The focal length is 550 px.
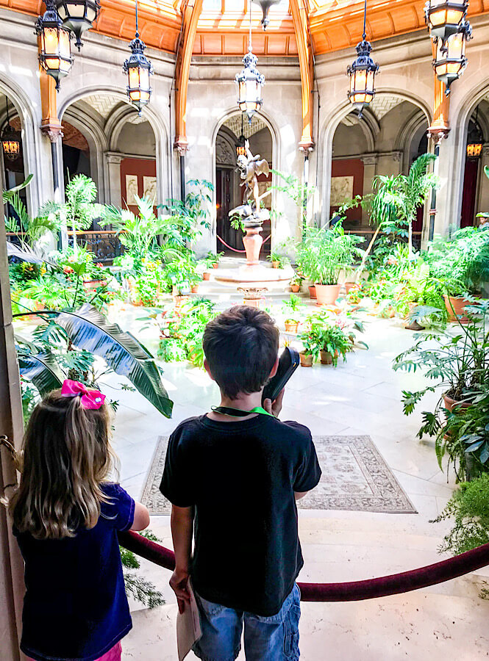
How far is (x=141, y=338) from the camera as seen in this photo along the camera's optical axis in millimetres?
8125

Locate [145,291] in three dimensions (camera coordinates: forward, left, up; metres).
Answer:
(10.70, 1.95, 0.76)

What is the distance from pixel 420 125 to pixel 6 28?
36.6 ft

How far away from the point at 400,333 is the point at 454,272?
54.9 inches

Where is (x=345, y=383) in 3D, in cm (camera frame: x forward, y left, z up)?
(614, -114, -60)

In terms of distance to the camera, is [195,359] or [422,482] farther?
[195,359]

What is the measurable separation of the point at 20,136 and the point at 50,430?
17.4 metres

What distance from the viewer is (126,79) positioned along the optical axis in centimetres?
1214

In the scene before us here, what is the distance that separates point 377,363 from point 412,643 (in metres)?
5.10

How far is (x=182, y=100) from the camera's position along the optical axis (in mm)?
12570

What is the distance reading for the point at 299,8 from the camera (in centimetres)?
1143

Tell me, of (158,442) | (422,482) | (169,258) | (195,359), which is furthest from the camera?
(169,258)

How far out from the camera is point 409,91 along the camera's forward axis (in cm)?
1140

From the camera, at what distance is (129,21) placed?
11555mm

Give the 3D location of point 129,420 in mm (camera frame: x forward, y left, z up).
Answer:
(5145, 1089, -850)

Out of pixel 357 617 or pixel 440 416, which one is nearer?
pixel 357 617

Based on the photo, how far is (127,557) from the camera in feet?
7.91

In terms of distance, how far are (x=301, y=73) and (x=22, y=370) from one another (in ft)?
37.6

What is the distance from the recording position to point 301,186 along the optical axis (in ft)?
40.0

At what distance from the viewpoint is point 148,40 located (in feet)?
39.7

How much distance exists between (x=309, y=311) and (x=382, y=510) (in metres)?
6.46

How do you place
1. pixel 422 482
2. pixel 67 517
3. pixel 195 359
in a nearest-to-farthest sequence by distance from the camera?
pixel 67 517, pixel 422 482, pixel 195 359

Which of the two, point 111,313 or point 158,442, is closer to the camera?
point 158,442
